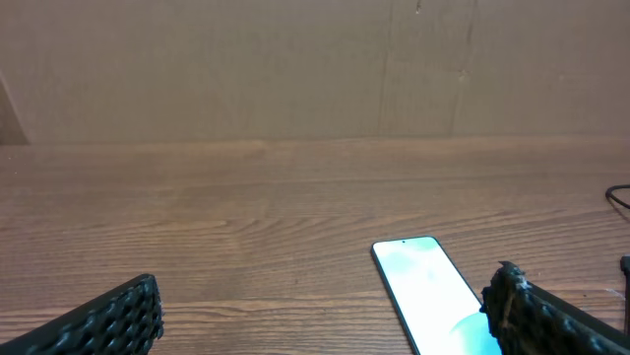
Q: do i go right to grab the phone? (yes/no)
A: Yes
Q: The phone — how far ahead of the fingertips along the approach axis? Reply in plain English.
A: 139 mm ahead.
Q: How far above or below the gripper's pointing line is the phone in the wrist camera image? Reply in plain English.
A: Offset is 147 mm down.
